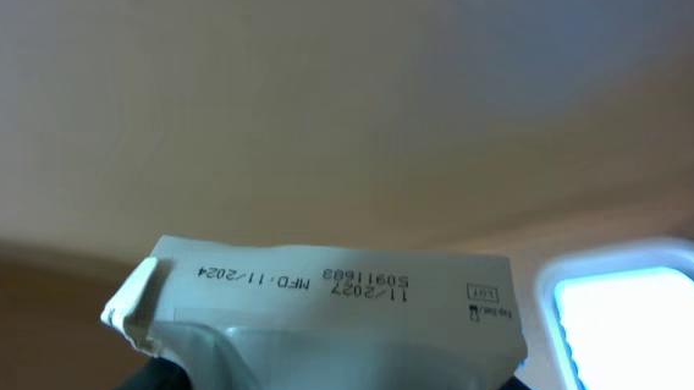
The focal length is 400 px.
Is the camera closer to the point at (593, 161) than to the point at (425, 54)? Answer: No
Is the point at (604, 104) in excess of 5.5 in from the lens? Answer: Yes
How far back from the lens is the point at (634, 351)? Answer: 7.7 in
